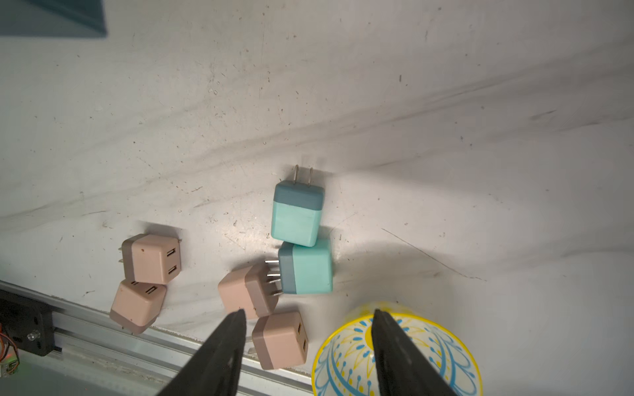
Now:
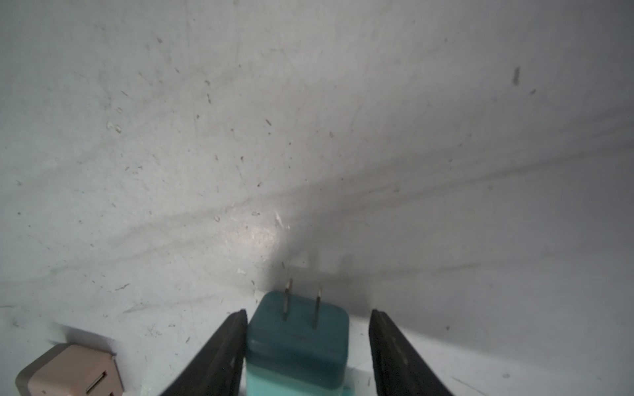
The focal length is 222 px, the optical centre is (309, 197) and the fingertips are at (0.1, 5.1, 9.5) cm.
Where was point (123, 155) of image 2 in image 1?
[215, 107]
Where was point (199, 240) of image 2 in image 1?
[252, 155]
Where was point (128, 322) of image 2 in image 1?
[195, 214]
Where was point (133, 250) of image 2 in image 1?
[209, 164]
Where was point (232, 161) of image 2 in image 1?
[277, 111]
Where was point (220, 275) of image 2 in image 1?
[261, 176]
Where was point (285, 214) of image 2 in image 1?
[301, 139]
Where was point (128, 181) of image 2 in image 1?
[215, 122]
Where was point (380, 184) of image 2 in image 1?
[347, 124]
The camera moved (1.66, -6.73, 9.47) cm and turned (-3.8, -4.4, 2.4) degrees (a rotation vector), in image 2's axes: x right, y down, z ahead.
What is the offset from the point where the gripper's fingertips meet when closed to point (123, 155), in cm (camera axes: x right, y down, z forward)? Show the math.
Match in image 1: (215, 107)
Lens distortion: small
Corrected for the turn = (215, 107) rotated by (3.8, 4.4, -2.4) degrees = (228, 96)
Shift in x = 228 - 123 = 105 px
Pixels from centre = 228 - 309 = -81 px
Depth = (focal length * move right - pixels from centre * move ahead) / shift = (222 * 1.66 - (-81) * 9.47) / 105 = (368.52 - (-767.07)) / 105 = 1135.59 / 105 = 10.8 cm
Right of the camera = (x - centre x) * depth / focal length = (123 - 309) * 10.8 / 222 = -9.0 cm
Down from the camera = (y - centre y) * depth / focal length = (155 - 197) * 10.8 / 222 = -2.0 cm
Offset = (right, down, depth) - fingertips = (-9.0, -2.0, 10.8) - (0.1, 5.1, 9.5) = (-9.1, -7.1, 1.3) cm
If I closed now, would that point be between the fingertips? no
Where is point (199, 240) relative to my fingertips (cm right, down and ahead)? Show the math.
Match in image 1: (252, 155)
Lens distortion: small, but non-square pixels can throw off triangulation
Depth ≈ 11.0 cm
Right of the camera ≈ -5.4 cm
Down from the camera ≈ 1.9 cm
Offset = (right, down, depth) - fingertips = (-5.4, 1.9, 11.0) - (0.1, 5.1, 9.5) = (-5.5, -3.2, 1.5) cm
If I closed now, would that point be between the fingertips? no
